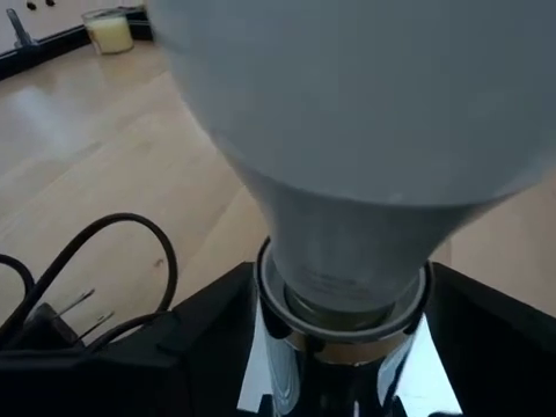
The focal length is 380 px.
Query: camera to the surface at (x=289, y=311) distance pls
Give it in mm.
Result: Around 88 millimetres
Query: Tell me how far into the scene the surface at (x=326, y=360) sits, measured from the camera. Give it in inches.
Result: Around 3.6 inches
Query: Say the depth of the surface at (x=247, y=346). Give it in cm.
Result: Around 9.3 centimetres
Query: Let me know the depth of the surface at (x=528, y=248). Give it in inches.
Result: Around 7.5 inches
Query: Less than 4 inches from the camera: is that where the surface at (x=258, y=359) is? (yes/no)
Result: No
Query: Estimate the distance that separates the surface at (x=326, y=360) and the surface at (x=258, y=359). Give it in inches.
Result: Around 2.7 inches
